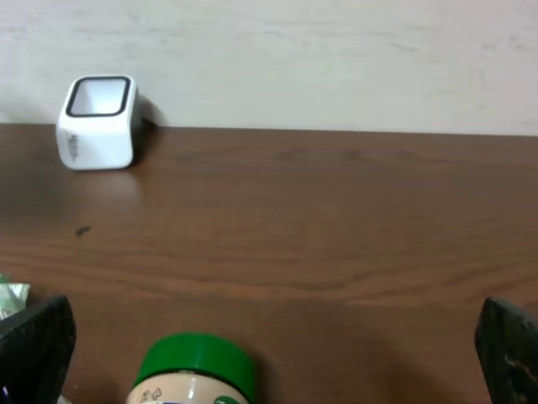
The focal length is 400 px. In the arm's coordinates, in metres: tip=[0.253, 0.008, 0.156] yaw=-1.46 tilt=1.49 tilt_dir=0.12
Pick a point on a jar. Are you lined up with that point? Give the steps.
Jar: pixel (196, 375)
Where the gripper would land if lowered straight down: below the image
Error right in the image ≈ -0.040 m
Error up in the image ≈ 0.058 m
Image right, in the arm's axes = (cos(yaw), sin(yaw)) = (cos(-1.46), sin(-1.46)) = (0.111, -0.994)
Image up, in the arm's axes = (-sin(yaw), cos(yaw)) = (0.994, 0.111)
Move = error right × image right + error up × image up = -0.040 × (0.111, -0.994) + 0.058 × (0.994, 0.111) = (0.053, 0.046) m
Goal = tip + move = (0.253, 0.008) + (0.053, 0.046) = (0.306, 0.054) m
Distance to move = √(0.053² + 0.046²) = 0.070 m
Lined up (within 0.02 m)? 0.070 ≥ 0.02, so no
